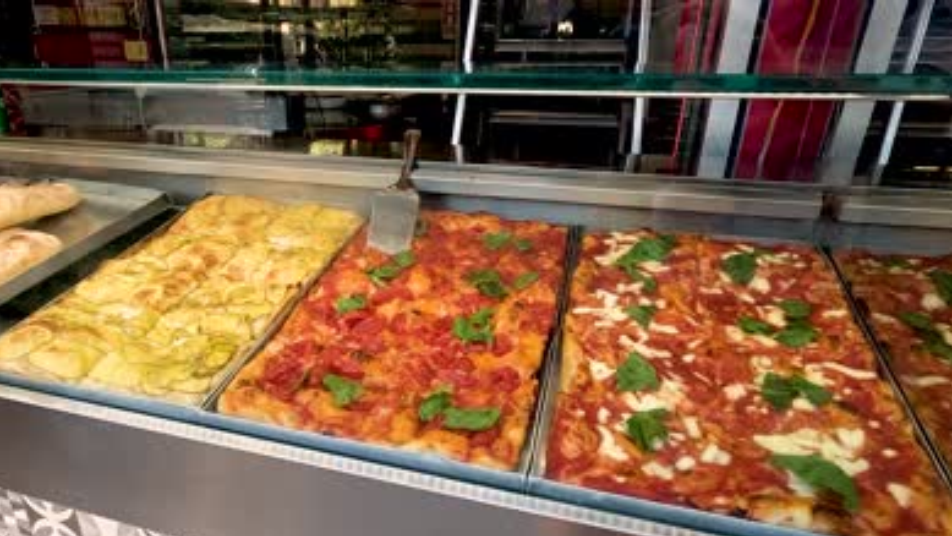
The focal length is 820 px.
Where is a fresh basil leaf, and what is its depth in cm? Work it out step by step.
Location: (821, 476)
Edge pixels: (774, 454), (857, 495)
Apparent size = √((857 - 774)² + (495 - 454)²) = 93 px
Real size ≈ 8.7 cm
Distance = focal length × real size / apparent size = 820 × 8.7 / 93 = 76.7 cm
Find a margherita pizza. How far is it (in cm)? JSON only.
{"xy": [740, 395], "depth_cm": 89.5}
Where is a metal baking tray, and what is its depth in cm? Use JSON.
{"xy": [152, 402], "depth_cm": 90.0}
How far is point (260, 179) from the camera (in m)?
1.316
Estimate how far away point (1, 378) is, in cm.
95.3
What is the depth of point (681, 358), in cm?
95.6
